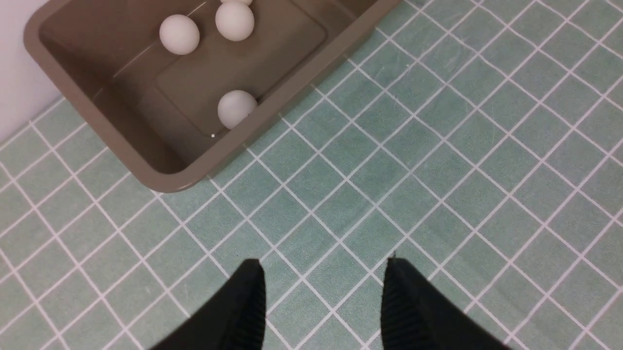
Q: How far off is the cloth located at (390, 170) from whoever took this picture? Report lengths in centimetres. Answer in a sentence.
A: It's roughly 42.0 cm from the lens.
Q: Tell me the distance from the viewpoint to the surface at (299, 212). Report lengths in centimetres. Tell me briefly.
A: About 41.3 cm.
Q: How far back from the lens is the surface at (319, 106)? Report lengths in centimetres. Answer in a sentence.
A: The surface at (319, 106) sits about 44.6 cm away.
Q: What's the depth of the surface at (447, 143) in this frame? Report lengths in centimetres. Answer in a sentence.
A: It's about 42.5 cm away.
